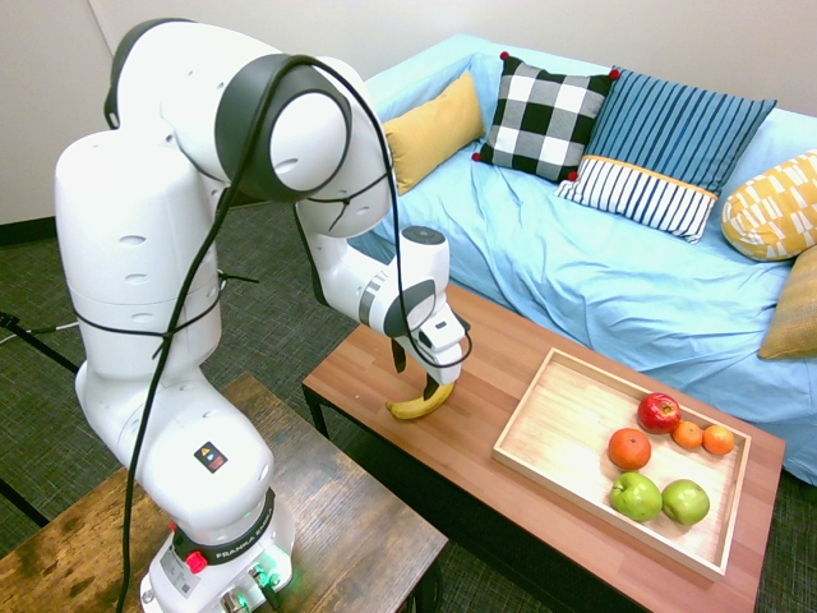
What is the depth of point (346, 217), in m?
0.562
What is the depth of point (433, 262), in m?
0.779
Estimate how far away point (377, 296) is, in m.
0.747
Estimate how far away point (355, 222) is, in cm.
56.9
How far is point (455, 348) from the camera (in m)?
0.866
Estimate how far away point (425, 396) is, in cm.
98.4
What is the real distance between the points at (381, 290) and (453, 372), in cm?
22.5
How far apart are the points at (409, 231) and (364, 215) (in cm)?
24.4
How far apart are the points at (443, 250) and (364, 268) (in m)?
0.124
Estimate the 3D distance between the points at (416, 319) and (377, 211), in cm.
24.3
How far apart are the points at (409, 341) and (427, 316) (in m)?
0.160
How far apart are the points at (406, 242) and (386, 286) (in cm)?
8.1
